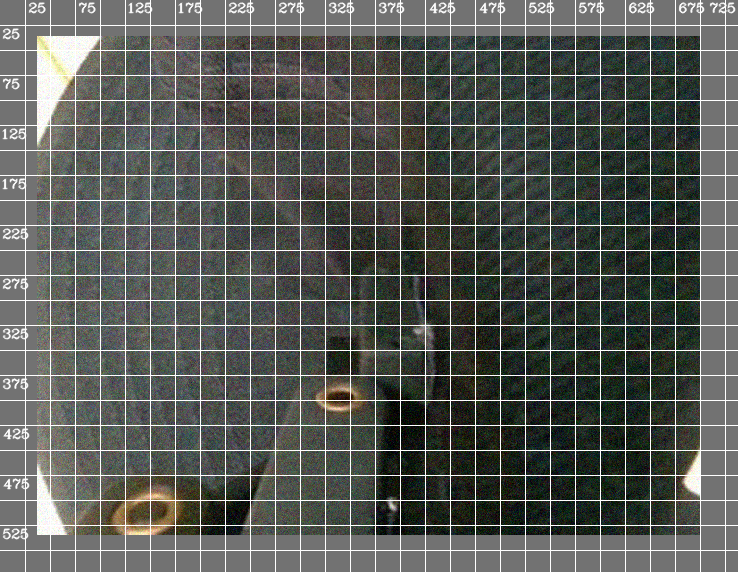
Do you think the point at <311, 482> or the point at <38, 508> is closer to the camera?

The point at <311, 482>

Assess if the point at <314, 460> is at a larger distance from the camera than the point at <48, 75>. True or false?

False

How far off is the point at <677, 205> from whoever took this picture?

0.052 m

